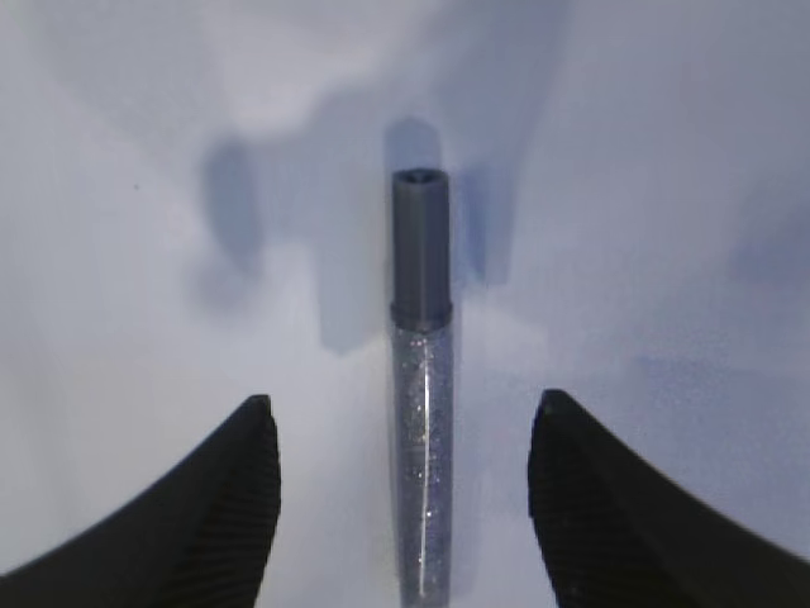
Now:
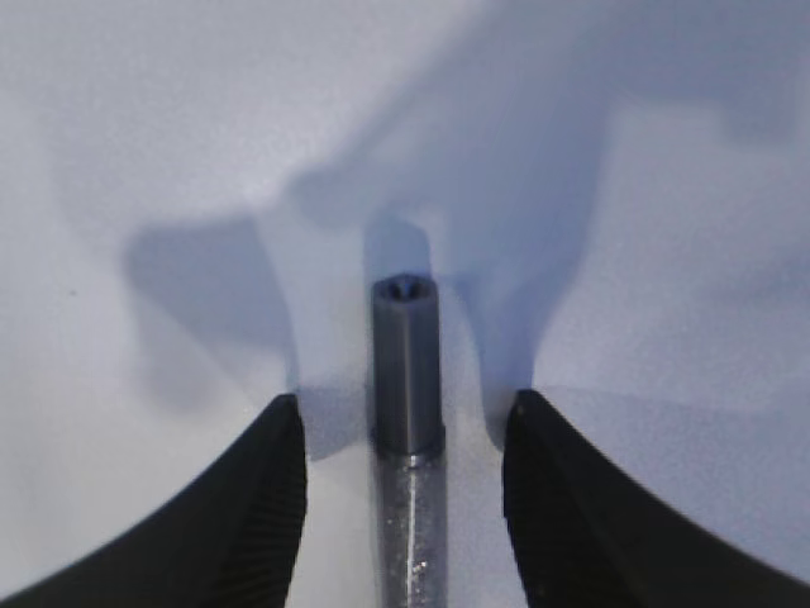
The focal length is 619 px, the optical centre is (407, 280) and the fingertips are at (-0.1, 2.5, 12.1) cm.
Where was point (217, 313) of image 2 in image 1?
[259, 207]
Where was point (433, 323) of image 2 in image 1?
[444, 204]
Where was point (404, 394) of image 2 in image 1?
[419, 266]
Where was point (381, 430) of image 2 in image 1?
[398, 301]
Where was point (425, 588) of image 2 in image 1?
[436, 446]
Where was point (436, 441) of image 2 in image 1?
[445, 313]
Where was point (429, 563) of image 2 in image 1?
[438, 423]
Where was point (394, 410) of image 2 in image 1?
[410, 281]
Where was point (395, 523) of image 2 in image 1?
[408, 385]
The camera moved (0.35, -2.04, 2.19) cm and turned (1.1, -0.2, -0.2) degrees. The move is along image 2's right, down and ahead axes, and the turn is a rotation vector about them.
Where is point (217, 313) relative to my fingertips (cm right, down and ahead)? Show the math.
In image 1: (259, 207)
Lens distortion: small
With the camera's turn undone = (259, 207) rotated by (-1.1, 0.2, 0.2) degrees = (262, 219)
Parallax in y = 219 − 313 = -94 px
Pixels from centre = 219 − 280 = -61 px
Depth = (focal length × move down − pixels from centre × move ahead) / parallax = (619 × (-2.04) − (-61) × 2.19) / (-94) = (-1262.76 − (-133.59)) / (-94) = -1129.17 / (-94) = 12.0 cm
Right of the camera = (x − centre x) × depth / focal length = (217 − 407) × 12.0 / 619 = -3.7 cm
Down from the camera = (y − centre y) × depth / focal length = (313 − 280) × 12.0 / 619 = 0.6 cm
Offset = (right, down, depth) − fingertips = (-3.7, 0.6, 12.0) − (-0.1, 2.5, 12.1) = (-3.6, -1.9, -0.1) cm
Would closing now pinch that exact spot? maybe
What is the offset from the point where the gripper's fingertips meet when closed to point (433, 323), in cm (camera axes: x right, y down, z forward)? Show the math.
In image 1: (444, 204)
Lens distortion: small
With the camera's turn undone = (444, 204) rotated by (-1.1, 0.2, 0.2) degrees = (446, 216)
Parallax in y = 216 − 323 = -107 px
Pixels from centre = 216 − 280 = -64 px
Depth = (focal length × move down − pixels from centre × move ahead) / parallax = (619 × (-2.04) − (-64) × 2.19) / (-107) = (-1262.76 − (-140.16)) / (-107) = -1122.6 / (-107) = 10.5 cm
Right of the camera = (x − centre x) × depth / focal length = (433 − 407) × 10.5 / 619 = 0.4 cm
Down from the camera = (y − centre y) × depth / focal length = (323 − 280) × 10.5 / 619 = 0.7 cm
Offset = (right, down, depth) − fingertips = (0.4, 0.7, 10.5) − (-0.1, 2.5, 12.1) = (0.5, -1.8, -1.6) cm
Would closing now pinch that exact spot? no
